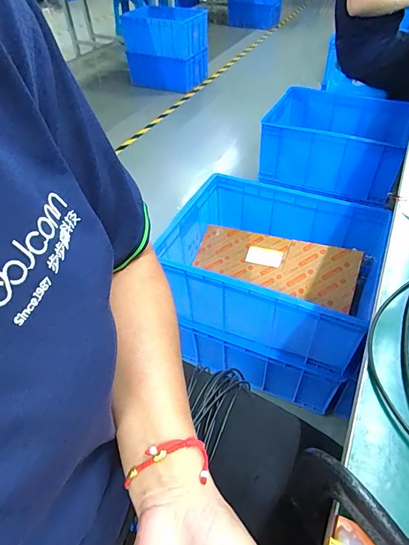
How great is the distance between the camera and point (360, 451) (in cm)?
26.8

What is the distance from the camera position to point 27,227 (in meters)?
0.177

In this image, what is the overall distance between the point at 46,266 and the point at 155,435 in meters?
0.155

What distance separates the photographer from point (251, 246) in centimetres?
103.8

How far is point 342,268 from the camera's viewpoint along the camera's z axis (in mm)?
930

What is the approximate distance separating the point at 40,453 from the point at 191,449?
0.122m

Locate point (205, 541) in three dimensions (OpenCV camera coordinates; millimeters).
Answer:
(1, 161, 208)

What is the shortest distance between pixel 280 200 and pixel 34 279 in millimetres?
937

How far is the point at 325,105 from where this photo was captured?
5.027ft

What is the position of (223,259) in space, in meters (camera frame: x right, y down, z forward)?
(0.058, -0.038, 1.050)

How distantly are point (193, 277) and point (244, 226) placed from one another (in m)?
0.383

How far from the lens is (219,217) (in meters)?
1.155

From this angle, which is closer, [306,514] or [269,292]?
[306,514]

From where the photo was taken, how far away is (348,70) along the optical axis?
1.854 meters

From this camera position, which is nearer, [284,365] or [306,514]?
[306,514]

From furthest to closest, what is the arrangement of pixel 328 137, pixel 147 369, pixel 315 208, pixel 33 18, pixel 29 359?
pixel 328 137 > pixel 315 208 > pixel 147 369 > pixel 33 18 > pixel 29 359

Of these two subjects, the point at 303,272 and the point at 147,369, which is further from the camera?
the point at 303,272

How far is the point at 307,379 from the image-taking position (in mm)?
886

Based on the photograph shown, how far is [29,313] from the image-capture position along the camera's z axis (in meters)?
0.172

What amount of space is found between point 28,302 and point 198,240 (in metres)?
0.903

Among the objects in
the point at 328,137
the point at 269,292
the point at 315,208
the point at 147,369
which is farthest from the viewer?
the point at 328,137

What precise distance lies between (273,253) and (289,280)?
0.092 m

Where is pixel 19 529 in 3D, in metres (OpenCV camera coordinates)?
(-0.090, 0.125, 0.173)
